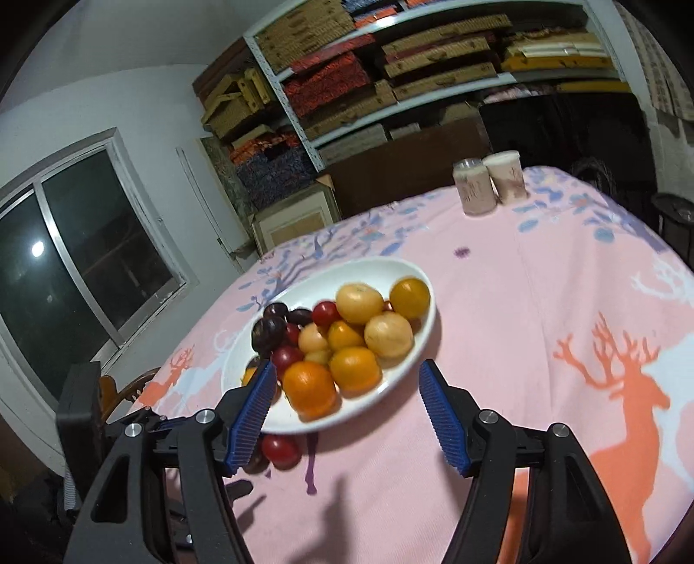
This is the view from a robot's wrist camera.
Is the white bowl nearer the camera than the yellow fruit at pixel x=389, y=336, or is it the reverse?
yellow fruit

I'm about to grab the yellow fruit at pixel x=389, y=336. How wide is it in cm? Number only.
4.0

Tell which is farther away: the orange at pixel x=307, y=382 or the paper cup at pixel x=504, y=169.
paper cup

